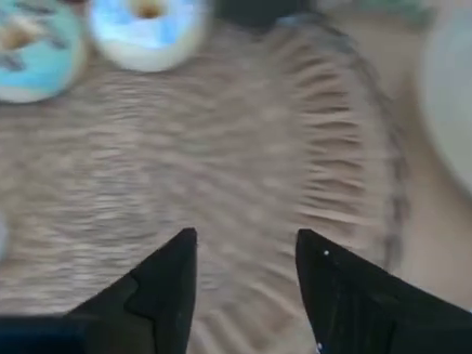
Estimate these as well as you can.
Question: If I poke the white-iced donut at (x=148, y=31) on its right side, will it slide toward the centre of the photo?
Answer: no

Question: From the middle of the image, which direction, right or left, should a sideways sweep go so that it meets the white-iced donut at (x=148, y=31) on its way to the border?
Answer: left

